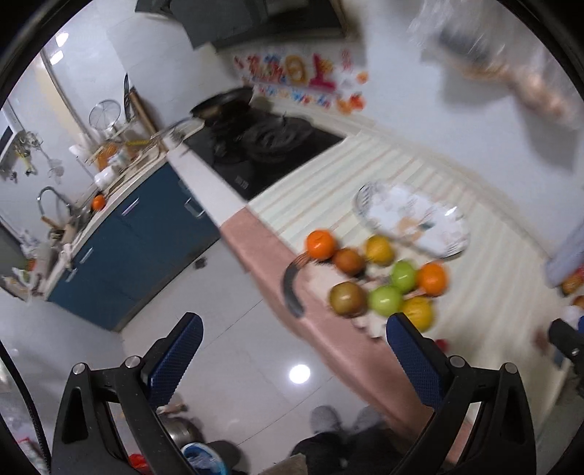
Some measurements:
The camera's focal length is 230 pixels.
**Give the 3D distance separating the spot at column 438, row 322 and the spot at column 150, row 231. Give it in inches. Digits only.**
54.7

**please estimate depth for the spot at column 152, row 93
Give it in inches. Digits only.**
29.8

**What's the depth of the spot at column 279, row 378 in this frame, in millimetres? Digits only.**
1029

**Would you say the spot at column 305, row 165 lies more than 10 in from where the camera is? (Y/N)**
Y

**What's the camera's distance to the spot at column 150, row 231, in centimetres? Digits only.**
112.7

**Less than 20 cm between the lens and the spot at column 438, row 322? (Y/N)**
N

